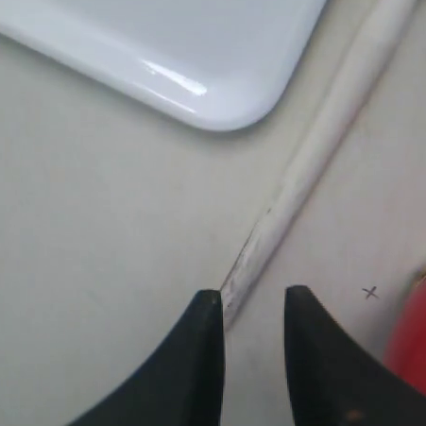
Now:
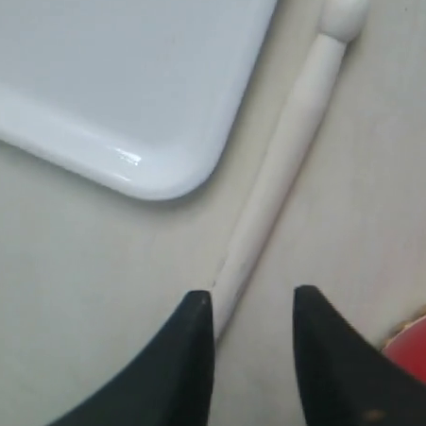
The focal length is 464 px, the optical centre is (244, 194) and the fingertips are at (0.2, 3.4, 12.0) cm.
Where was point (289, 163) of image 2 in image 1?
[353, 98]
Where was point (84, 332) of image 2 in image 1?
[145, 251]
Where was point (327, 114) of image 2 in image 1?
[398, 48]
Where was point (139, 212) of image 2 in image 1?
[200, 141]
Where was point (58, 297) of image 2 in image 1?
[121, 217]
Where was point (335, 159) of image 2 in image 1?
[400, 94]
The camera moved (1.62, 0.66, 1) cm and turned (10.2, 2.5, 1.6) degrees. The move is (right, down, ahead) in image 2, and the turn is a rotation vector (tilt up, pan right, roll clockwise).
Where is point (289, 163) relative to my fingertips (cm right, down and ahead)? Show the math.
Match in image 1: (353, 98)
Lens distortion: small
Corrected for the turn = (353, 98) rotated by (-10.2, -2.5, -1.6) degrees = (328, 180)
Parallax in x = 328 - 289 = 39 px
Pixels from centre = 328 - 244 = 84 px
Depth = (focal length × move right - pixels from centre × move ahead) / parallax = (464 × 1.62 - 84 × 1) / 39 = (751.68 - 84) / 39 = 667.68 / 39 = 17.1 cm
Right of the camera = (x - centre x) × depth / focal length = (289 - 244) × 17.1 / 464 = 1.7 cm
Down from the camera = (y - centre y) × depth / focal length = (163 - 194) × 17.1 / 464 = -1.1 cm
From the fingertips = (right, down, depth) - fingertips = (1.7, -1.1, 17.1) - (0.2, 3.4, 12.0) = (1.5, -4.5, 5.1) cm
Between the fingers? no
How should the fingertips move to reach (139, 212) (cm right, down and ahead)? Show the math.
Match in image 1: (200, 141)
Lens distortion: small
Corrected for the turn = (200, 141) rotated by (-10.2, -2.5, -1.6) degrees = (179, 225)
Parallax in x = 179 - 139 = 40 px
Pixels from centre = 179 - 244 = -65 px
Depth = (focal length × move right - pixels from centre × move ahead) / parallax = (464 × 1.62 - (-65) × 1) / 40 = (751.68 - (-65)) / 40 = 816.68 / 40 = 20.4 cm
Right of the camera = (x - centre x) × depth / focal length = (139 - 244) × 20.4 / 464 = -4.6 cm
Down from the camera = (y - centre y) × depth / focal length = (212 - 194) × 20.4 / 464 = 0.8 cm
From the fingertips = (right, down, depth) - fingertips = (-4.6, 0.8, 20.4) - (0.2, 3.4, 12.0) = (-4.8, -2.6, 8.4) cm
Between the fingers? no
